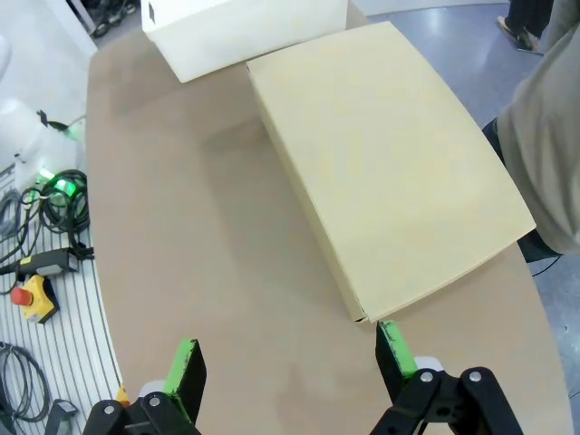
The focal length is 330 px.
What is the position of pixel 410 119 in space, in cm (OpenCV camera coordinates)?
(13.5, -11.6, 33.8)

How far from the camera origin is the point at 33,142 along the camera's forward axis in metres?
0.546

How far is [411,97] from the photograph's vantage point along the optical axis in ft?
1.140

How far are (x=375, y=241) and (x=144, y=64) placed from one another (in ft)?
1.940

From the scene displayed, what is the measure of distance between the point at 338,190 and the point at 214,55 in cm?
36.5

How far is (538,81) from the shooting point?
387 mm

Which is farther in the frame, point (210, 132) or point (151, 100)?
point (151, 100)

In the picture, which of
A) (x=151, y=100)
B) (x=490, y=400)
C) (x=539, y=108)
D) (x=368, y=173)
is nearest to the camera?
(x=490, y=400)

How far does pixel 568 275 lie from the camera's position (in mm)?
1150

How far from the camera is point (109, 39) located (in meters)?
2.167

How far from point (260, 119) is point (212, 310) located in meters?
0.295

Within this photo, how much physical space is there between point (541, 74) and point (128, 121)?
719 mm

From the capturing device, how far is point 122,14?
86.81 inches

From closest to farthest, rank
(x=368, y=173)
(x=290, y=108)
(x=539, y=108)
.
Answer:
(x=368, y=173), (x=290, y=108), (x=539, y=108)

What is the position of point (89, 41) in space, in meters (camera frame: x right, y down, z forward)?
(-1.161, -1.064, 1.471)

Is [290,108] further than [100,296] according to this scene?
No

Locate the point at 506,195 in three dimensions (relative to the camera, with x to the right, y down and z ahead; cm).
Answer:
(23.0, -3.0, 29.8)

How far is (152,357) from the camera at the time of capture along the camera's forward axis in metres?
0.404

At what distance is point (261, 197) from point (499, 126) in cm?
47.3

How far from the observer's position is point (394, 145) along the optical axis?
1.083 ft

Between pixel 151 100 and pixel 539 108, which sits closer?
pixel 539 108

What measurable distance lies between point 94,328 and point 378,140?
24.15 inches

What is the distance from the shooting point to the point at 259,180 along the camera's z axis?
467mm
